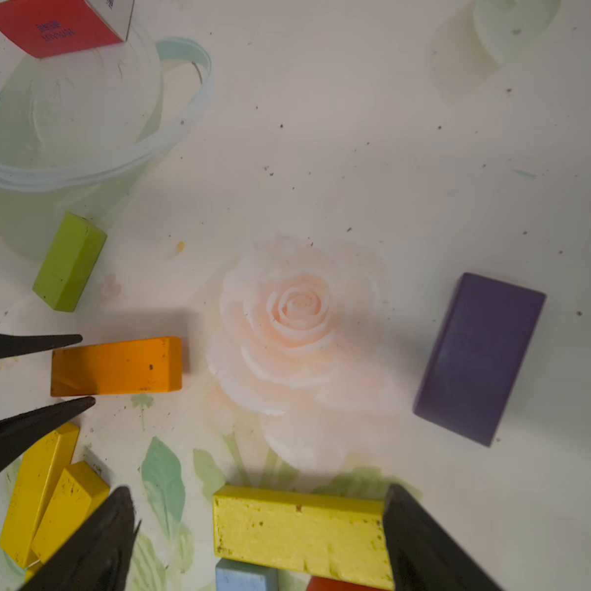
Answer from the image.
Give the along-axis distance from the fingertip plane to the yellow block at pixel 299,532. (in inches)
Approximately 1.3 inches.
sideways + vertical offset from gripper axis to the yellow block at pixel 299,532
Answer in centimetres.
Go 1.9 centimetres right and 7.3 centimetres down.
